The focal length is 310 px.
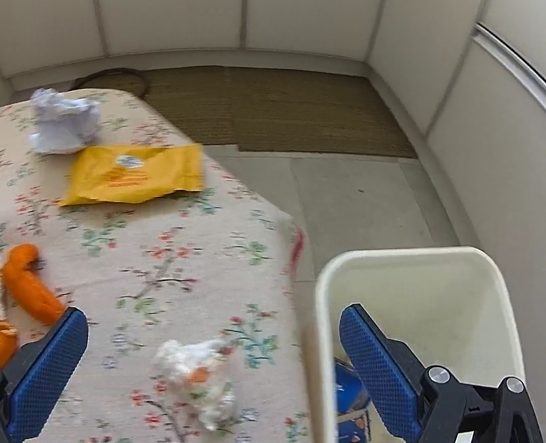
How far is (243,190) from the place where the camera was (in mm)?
288

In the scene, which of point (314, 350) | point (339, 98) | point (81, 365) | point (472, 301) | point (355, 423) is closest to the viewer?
point (81, 365)

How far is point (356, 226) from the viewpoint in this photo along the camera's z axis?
2.009 ft

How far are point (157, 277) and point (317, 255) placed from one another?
0.382 metres

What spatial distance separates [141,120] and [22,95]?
851mm

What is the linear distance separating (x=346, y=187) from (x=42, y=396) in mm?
659

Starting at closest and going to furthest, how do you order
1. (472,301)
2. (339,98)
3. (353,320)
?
1. (353,320)
2. (472,301)
3. (339,98)

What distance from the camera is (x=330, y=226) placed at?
603 millimetres

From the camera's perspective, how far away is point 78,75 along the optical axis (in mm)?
773

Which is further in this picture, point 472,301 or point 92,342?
point 472,301

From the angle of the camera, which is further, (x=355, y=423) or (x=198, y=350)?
(x=355, y=423)

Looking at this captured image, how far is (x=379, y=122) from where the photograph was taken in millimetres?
833

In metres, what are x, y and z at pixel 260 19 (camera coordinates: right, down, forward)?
(-0.010, -0.559, 0.741)

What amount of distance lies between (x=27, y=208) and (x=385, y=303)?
1.234 feet

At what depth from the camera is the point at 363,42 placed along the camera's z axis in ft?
2.734

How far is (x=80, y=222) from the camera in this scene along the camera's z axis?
0.231 metres

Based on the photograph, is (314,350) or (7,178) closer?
(314,350)

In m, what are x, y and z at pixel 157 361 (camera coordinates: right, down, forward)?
(-0.074, 0.094, 0.185)

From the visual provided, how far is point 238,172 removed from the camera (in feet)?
2.118

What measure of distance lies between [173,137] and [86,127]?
94 millimetres

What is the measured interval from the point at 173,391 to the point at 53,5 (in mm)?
943

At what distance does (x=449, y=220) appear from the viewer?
66.6 centimetres

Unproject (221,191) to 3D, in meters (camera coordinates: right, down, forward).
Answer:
(-0.046, -0.027, 0.279)
